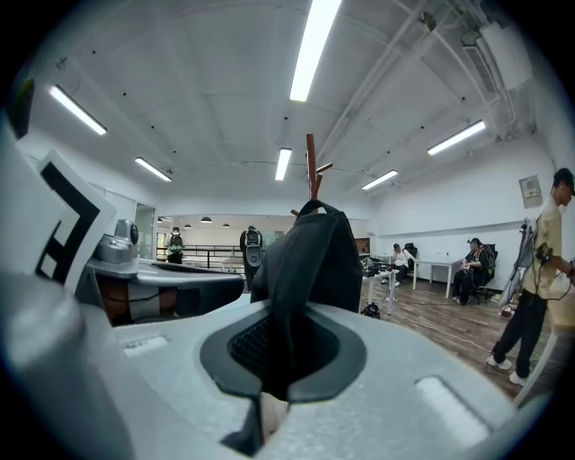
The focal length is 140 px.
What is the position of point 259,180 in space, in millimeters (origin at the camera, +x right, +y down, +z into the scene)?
(-991, -1720, 4421)

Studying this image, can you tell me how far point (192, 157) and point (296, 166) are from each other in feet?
10.21

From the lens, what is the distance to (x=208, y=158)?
3.36 meters

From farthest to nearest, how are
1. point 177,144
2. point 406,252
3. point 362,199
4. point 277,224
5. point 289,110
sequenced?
point 277,224 > point 362,199 > point 406,252 > point 177,144 > point 289,110

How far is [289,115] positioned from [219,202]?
130.80 inches

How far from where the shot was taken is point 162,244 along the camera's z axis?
4.73 meters

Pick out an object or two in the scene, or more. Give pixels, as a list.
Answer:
- black bag [311, 261]

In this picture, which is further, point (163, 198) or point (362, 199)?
point (362, 199)

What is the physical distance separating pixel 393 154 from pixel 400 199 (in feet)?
5.78

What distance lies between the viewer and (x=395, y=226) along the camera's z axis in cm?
398.2

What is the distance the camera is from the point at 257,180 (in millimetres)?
4410

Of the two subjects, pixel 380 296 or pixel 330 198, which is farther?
pixel 330 198

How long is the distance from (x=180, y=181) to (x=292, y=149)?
12.993 feet

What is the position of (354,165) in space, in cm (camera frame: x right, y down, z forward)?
(194.9, -190.7, 354.5)

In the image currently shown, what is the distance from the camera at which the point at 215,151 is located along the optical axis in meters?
3.10

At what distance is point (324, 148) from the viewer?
2.87 metres

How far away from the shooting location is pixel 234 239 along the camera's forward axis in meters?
5.36

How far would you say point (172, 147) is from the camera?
8.502 ft
